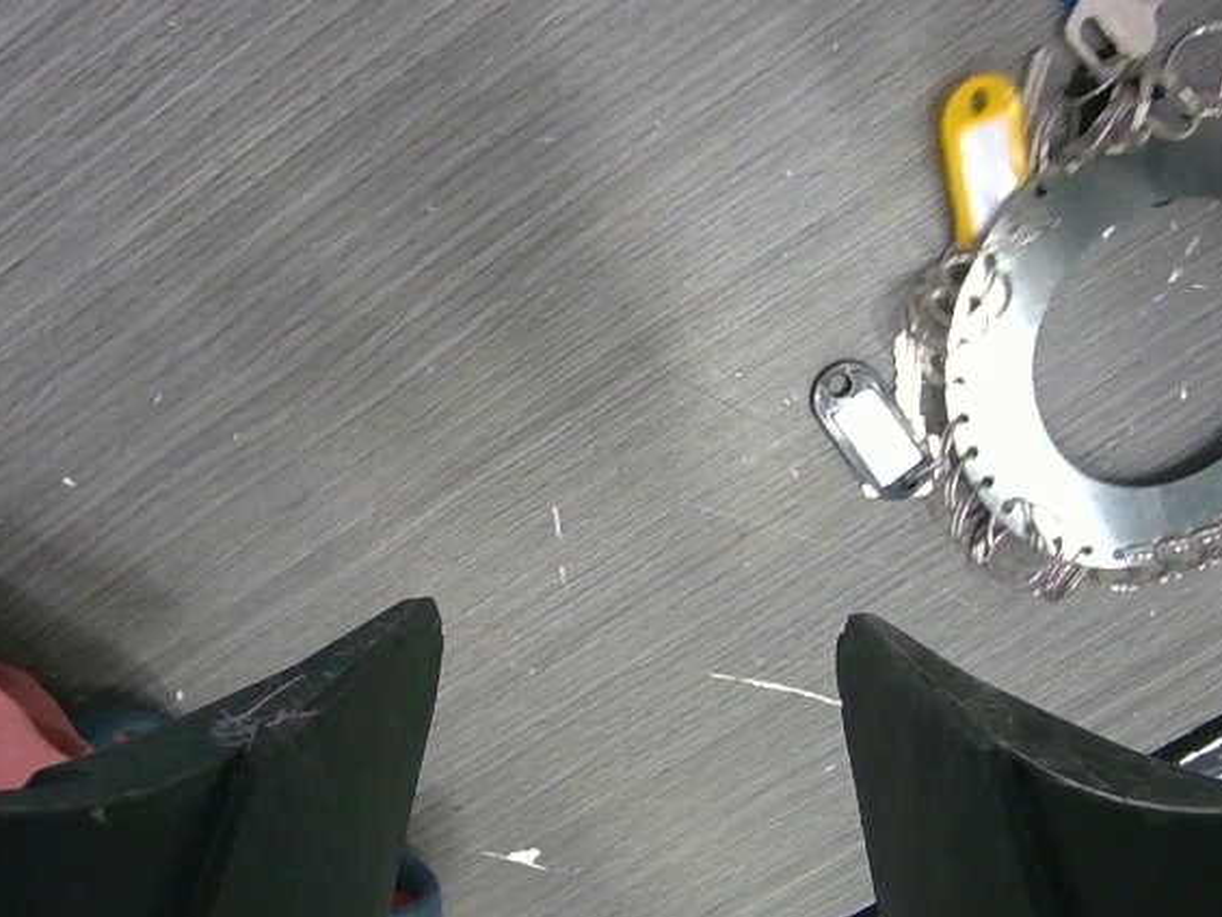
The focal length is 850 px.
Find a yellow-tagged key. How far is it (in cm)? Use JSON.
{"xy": [983, 117], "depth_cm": 22.6}
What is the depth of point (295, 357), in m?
0.232
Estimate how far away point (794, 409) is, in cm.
25.3
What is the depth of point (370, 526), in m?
0.252
